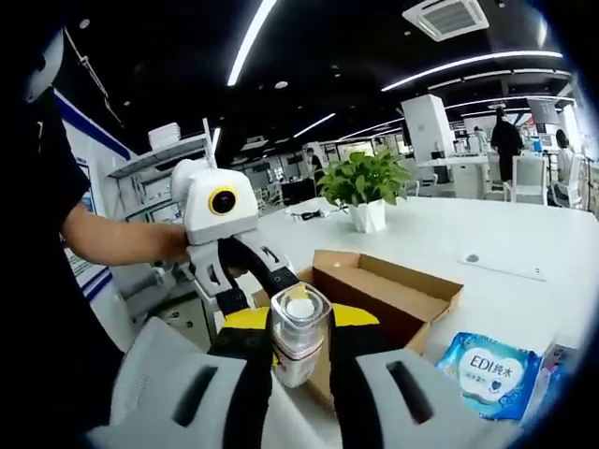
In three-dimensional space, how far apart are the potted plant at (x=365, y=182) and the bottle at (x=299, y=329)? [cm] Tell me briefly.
The distance from the potted plant at (x=365, y=182) to the bottle at (x=299, y=329) is 64.4 centimeters.
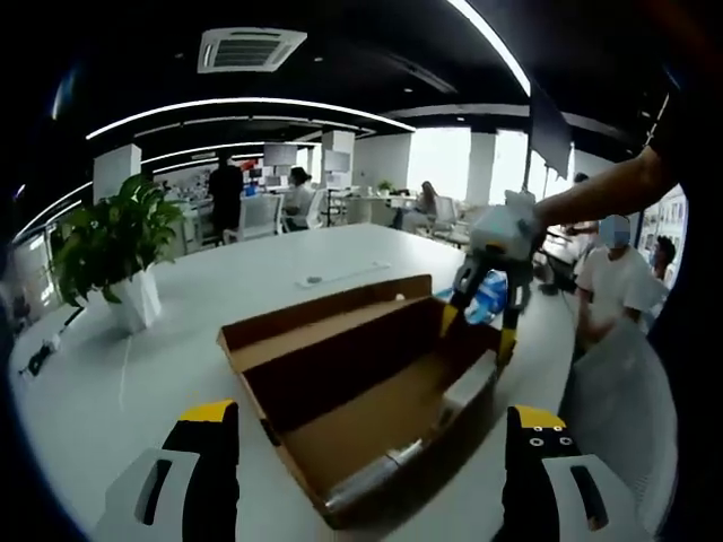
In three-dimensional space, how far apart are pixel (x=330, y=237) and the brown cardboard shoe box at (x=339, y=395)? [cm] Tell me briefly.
The distance from pixel (x=330, y=237) to the brown cardboard shoe box at (x=339, y=395) is 84.6 centimeters.
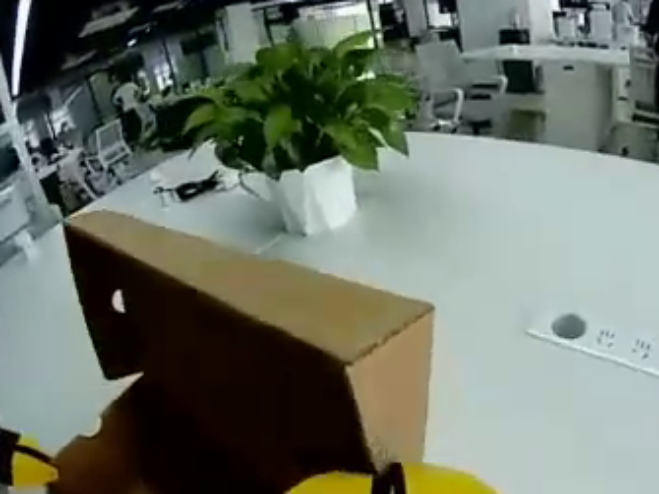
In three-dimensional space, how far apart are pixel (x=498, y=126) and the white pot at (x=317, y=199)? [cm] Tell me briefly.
The distance from pixel (x=498, y=126) to the white pot at (x=317, y=199) is 317.3 centimeters.
